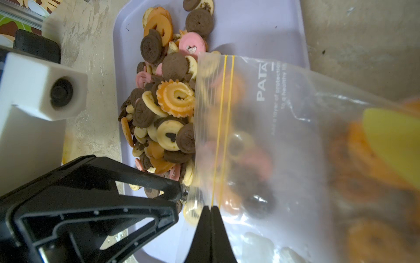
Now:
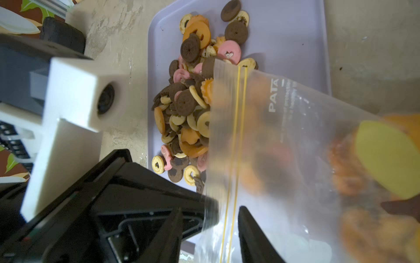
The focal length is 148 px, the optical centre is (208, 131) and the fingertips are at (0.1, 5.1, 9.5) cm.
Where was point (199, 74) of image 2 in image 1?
[161, 76]
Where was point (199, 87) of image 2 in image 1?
[155, 92]
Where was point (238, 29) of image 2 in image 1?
[200, 19]
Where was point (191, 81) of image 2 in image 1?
[151, 85]
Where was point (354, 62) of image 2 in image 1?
[340, 42]
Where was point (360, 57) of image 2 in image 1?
[347, 35]
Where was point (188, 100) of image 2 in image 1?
[145, 109]
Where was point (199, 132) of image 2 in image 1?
[161, 145]
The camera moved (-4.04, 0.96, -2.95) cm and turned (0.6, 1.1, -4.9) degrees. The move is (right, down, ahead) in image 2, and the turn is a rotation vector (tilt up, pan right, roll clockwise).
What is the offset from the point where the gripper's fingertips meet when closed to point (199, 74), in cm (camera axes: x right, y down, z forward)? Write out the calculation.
Match in image 1: (161, 76)
Lens distortion: small
With the camera's turn undone = (161, 76) rotated by (-0.6, -1.1, 4.9) degrees = (163, 73)
Shift in x = 163 - 199 = -36 px
Pixels from centre = 163 - 208 = -45 px
Depth = (focal length * move right - pixels from centre * move ahead) / shift = (148 * (-4.04) - (-45) * (-2.95)) / (-36) = (-597.92 - 132.75) / (-36) = -730.67 / (-36) = 20.3 cm
Right of the camera ≈ -1.3 cm
Down from the camera ≈ -7.2 cm
From the fingertips = (right, down, depth) - fingertips = (-1.3, -7.2, 20.3) - (0.1, 5.1, 9.5) = (-1.4, -12.3, 10.8) cm
Between the fingers? no
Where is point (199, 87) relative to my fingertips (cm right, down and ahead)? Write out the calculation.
Match in image 1: (155, 92)
Lens distortion: small
With the camera's turn undone = (155, 92) rotated by (-0.6, -1.1, 4.9) degrees = (155, 89)
Shift in x = 155 - 199 = -44 px
Pixels from centre = 155 - 208 = -53 px
Depth = (focal length * move right - pixels from centre * move ahead) / shift = (148 * (-4.04) - (-53) * (-2.95)) / (-44) = (-597.92 - 156.35) / (-44) = -754.27 / (-44) = 17.1 cm
Right of the camera ≈ -1.1 cm
Down from the camera ≈ -4.7 cm
From the fingertips = (right, down, depth) - fingertips = (-1.1, -4.7, 17.1) - (0.1, 5.1, 9.5) = (-1.2, -9.8, 7.6) cm
Between the fingers? no
